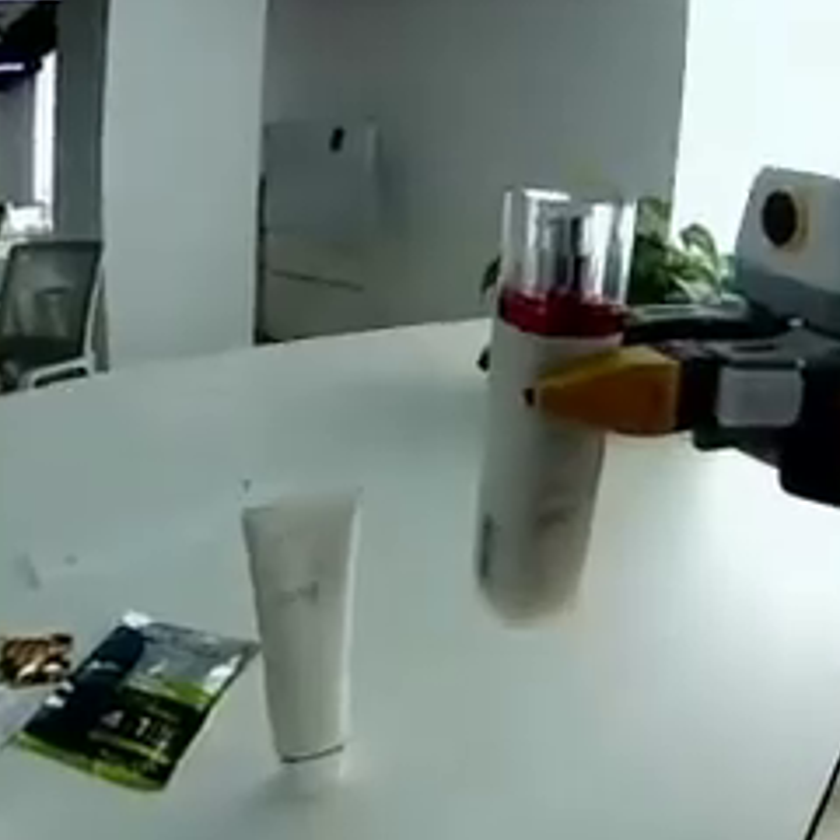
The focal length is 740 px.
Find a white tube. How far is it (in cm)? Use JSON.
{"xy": [302, 617], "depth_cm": 35.5}
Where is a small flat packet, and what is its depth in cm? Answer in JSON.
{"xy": [8, 687], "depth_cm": 46.6}
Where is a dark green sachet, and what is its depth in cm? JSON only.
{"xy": [131, 698], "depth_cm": 47.2}
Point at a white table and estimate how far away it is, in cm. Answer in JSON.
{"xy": [666, 810], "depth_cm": 41.0}
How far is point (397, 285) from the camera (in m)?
3.306
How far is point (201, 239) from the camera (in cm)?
286.9
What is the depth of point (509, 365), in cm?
24.3
